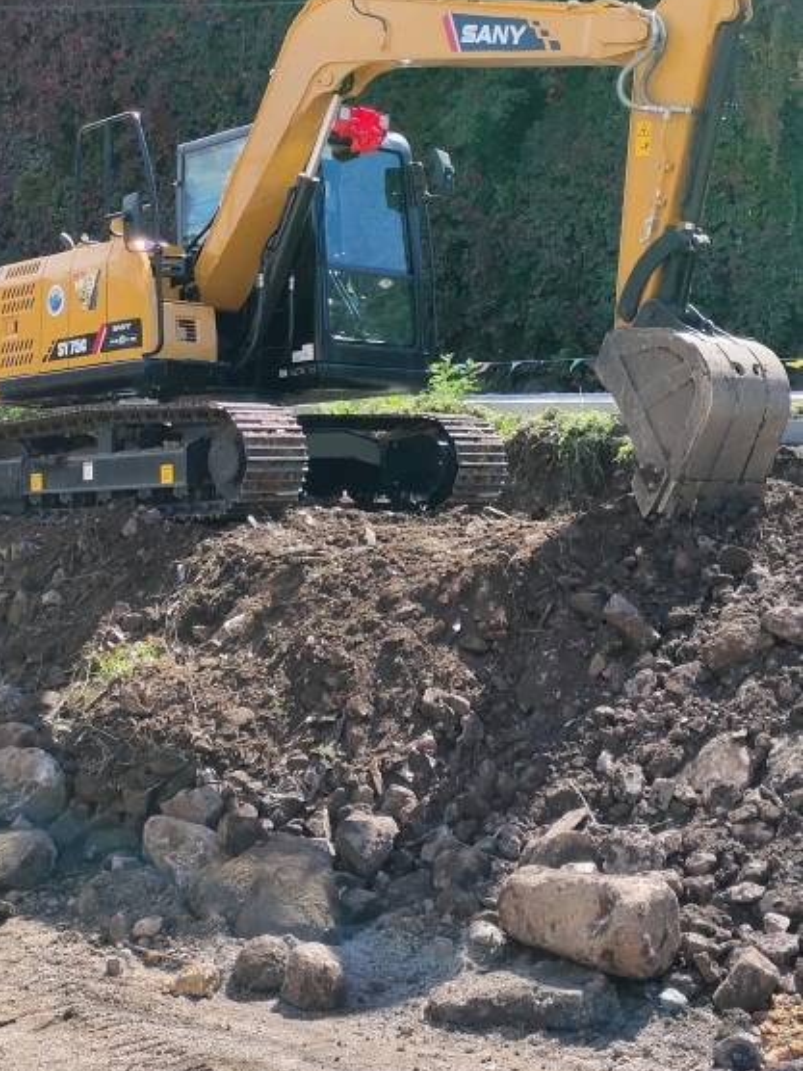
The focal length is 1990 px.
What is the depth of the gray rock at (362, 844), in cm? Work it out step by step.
Edge pixels: (365, 810), (365, 880)
Physical size ≈ 27.4 cm
Size in pixels = 880 − 810 = 70 px
Depth = focal length × physical size ÷ size in pixels = 1990 × 27.4 ÷ 70 = 778.9 cm
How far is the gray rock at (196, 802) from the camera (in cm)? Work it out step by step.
Edge pixels: (159, 808), (224, 808)
Physical size ≈ 27.8 cm
Size in pixels = 224 − 159 = 65 px
Depth = focal length × physical size ÷ size in pixels = 1990 × 27.8 ÷ 65 = 851.1 cm
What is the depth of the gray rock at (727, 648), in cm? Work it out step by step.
Edge pixels: (731, 611), (731, 672)
Physical size ≈ 24.5 cm
Size in pixels = 672 − 611 = 61 px
Depth = focal length × physical size ÷ size in pixels = 1990 × 24.5 ÷ 61 = 799.3 cm
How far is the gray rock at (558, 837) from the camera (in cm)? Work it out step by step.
Edge pixels: (524, 850), (596, 850)
Physical size ≈ 26.8 cm
Size in pixels = 596 − 524 = 72 px
Depth = focal length × physical size ÷ size in pixels = 1990 × 26.8 ÷ 72 = 740.7 cm
